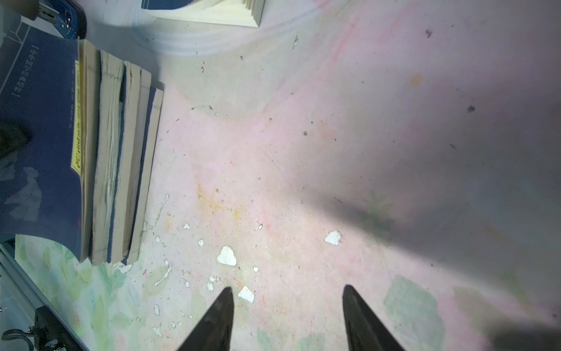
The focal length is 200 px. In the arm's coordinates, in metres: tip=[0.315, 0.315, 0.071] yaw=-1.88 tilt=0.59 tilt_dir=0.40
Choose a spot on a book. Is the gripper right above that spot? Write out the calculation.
Book: at (236, 12)
Where the gripper would land: (317, 249)
Offset right in the image ≈ -0.060 m
Offset up in the image ≈ 0.169 m
Image right, in the arm's axes = (cos(yaw), sin(yaw)) = (cos(-1.88), sin(-1.88)) = (-0.304, -0.953)
Image up, in the arm's axes = (-sin(yaw), cos(yaw)) = (0.953, -0.304)
Move = offset right × image right + offset up × image up = -0.060 × (-0.304, -0.953) + 0.169 × (0.953, -0.304) = (0.179, 0.006) m
Goal = tip + move = (0.315, 0.315) + (0.179, 0.006) = (0.494, 0.321) m
Distance to move = √(0.179² + 0.006²) = 0.179 m
Lined up (within 0.02 m)? 0.179 ≥ 0.02, so no
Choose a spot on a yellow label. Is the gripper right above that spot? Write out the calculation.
Yellow label: at (76, 143)
Where the gripper would land: (317, 249)
Offset right in the image ≈ -0.184 m
Offset up in the image ≈ 0.076 m
Image right, in the arm's axes = (cos(yaw), sin(yaw)) = (cos(-1.88), sin(-1.88)) = (-0.304, -0.953)
Image up, in the arm's axes = (-sin(yaw), cos(yaw)) = (0.953, -0.304)
Move = offset right × image right + offset up × image up = -0.184 × (-0.304, -0.953) + 0.076 × (0.953, -0.304) = (0.128, 0.152) m
Goal = tip + move = (0.315, 0.315) + (0.128, 0.152) = (0.443, 0.467) m
Distance to move = √(0.128² + 0.152²) = 0.199 m
Lined up (within 0.02 m)? 0.199 ≥ 0.02, so no
